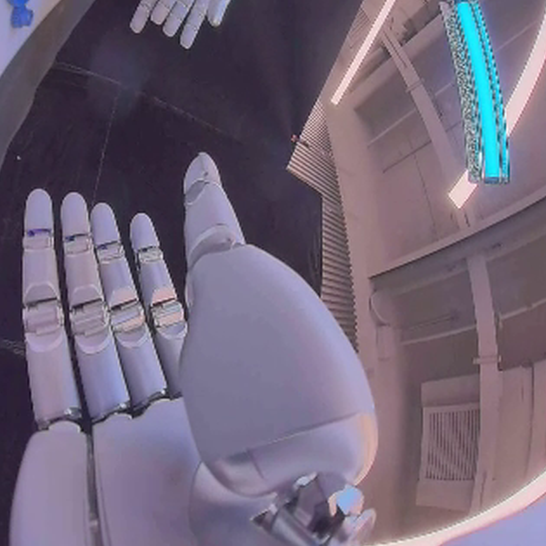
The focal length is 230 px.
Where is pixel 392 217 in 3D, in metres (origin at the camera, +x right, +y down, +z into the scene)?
(1.174, -0.404, 2.148)

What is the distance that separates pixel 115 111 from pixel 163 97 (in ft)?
0.684

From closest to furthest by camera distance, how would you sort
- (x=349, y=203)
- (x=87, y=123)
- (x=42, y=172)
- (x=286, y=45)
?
(x=42, y=172)
(x=87, y=123)
(x=286, y=45)
(x=349, y=203)

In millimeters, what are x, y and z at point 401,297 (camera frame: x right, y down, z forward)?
(1151, 179, 1981)

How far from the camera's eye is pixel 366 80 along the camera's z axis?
7.425ft

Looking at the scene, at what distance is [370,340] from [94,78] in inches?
78.63

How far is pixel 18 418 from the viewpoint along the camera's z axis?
0.322 meters

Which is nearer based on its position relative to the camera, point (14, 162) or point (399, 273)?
point (14, 162)

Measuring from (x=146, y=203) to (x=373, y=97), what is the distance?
2.678m

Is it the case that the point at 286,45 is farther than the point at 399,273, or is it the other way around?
the point at 399,273

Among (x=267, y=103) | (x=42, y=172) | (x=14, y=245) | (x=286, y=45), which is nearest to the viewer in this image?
(x=14, y=245)

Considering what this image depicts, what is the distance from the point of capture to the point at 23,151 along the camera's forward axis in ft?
1.381

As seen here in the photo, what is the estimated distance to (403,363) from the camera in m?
1.950

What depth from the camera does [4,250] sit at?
0.374 m

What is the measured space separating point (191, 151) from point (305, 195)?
648mm

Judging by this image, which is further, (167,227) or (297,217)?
(297,217)

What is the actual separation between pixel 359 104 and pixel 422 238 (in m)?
1.470

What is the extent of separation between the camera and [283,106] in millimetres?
1040

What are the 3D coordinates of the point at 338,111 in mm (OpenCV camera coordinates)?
(721, -1264, 2138)

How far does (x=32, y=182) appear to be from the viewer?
0.446 meters

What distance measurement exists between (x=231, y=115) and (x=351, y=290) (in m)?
1.132

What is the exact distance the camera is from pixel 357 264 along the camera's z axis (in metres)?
1.698

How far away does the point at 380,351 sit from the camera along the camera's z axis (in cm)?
173.6
